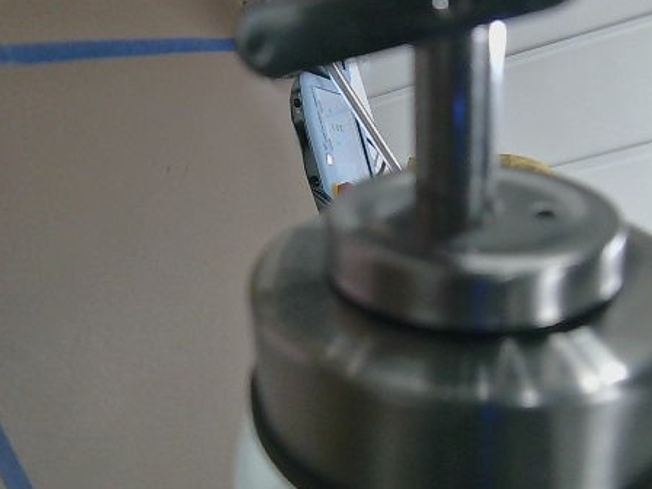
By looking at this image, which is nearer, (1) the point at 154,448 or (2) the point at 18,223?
(2) the point at 18,223

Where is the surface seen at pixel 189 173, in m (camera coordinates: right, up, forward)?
(-0.088, 0.046, 0.448)

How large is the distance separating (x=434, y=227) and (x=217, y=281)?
26.6 cm

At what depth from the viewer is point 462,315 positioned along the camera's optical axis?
0.19 meters

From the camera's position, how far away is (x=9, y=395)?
11.09 inches

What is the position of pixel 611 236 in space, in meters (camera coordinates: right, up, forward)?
(0.091, 0.003, 0.209)

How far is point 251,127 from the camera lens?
1.804ft

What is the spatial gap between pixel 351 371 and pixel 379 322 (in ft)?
0.07

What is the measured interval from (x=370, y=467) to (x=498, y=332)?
5.2cm

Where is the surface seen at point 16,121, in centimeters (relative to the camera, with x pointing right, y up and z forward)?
(-14.1, 5.6, 32.2)

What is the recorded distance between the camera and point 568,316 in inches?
7.65

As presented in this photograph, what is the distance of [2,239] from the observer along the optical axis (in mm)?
298

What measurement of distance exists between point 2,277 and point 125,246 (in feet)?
0.28

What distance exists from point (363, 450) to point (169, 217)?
26.5 centimetres

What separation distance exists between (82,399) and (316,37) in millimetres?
230

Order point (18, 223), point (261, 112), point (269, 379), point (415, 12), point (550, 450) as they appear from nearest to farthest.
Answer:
point (415, 12) → point (550, 450) → point (269, 379) → point (18, 223) → point (261, 112)

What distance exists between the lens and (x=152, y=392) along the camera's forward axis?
0.36 m

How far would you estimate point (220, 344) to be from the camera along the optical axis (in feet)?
1.42

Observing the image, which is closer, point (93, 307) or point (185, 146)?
point (93, 307)

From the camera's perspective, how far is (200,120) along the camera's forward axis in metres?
0.48

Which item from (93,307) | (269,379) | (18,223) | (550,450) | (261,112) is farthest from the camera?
(261,112)

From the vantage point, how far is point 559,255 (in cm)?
19.3

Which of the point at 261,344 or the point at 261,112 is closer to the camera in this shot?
the point at 261,344
